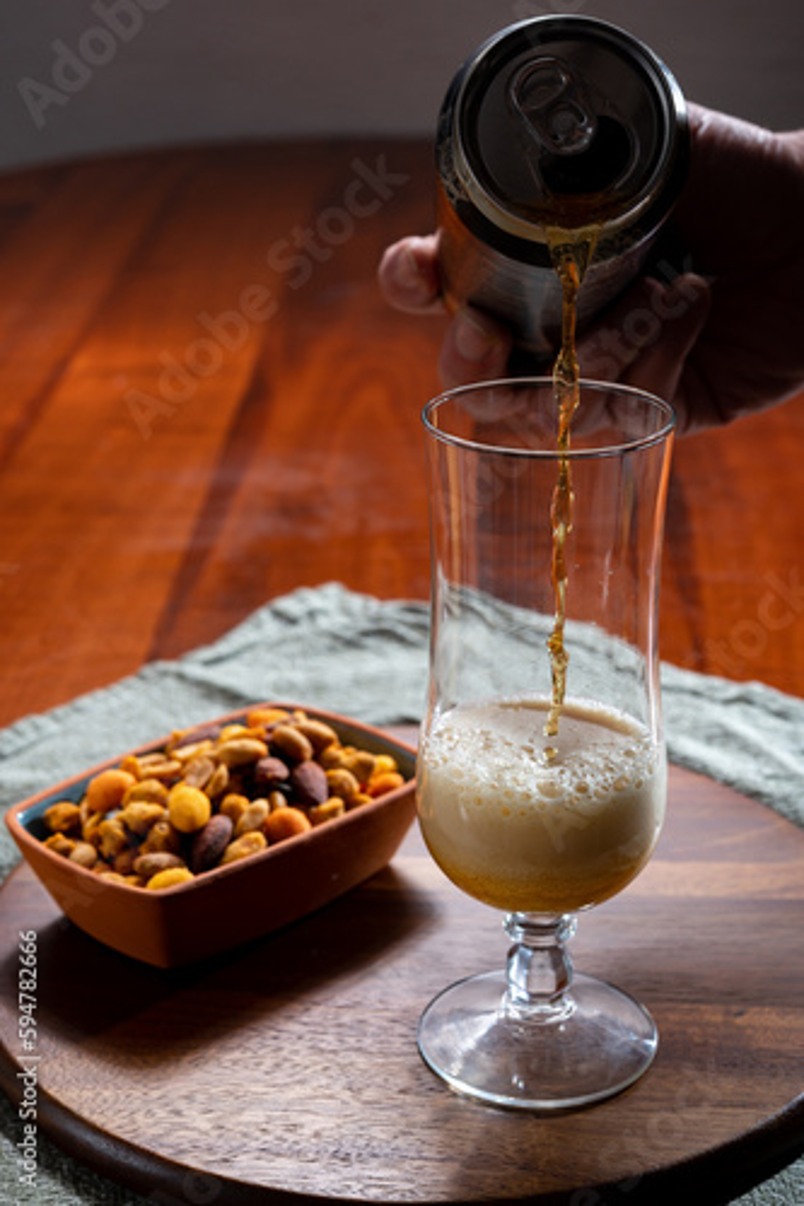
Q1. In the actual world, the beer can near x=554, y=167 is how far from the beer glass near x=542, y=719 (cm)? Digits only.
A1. 14.5

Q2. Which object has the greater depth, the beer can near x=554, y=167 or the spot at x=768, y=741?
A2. spot at x=768, y=741

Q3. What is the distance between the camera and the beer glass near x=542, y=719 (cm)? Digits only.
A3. 63.6

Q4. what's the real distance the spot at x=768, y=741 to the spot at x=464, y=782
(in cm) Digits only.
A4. 26.2

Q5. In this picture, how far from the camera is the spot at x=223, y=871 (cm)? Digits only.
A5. 67.2

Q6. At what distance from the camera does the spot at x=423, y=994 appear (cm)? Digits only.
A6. 67.8

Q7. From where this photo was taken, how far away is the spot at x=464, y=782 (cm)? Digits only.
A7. 62.6

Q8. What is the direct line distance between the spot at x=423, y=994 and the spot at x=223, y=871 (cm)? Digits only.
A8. 6.7

